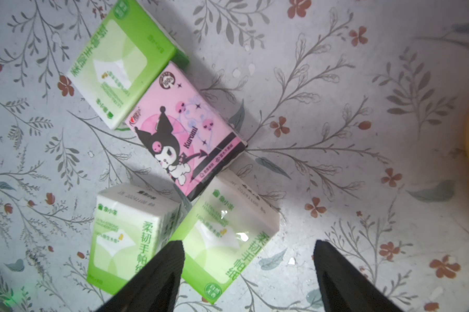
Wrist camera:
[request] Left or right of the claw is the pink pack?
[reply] left
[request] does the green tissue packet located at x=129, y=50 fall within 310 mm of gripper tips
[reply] yep
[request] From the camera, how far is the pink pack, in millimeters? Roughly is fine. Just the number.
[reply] 115
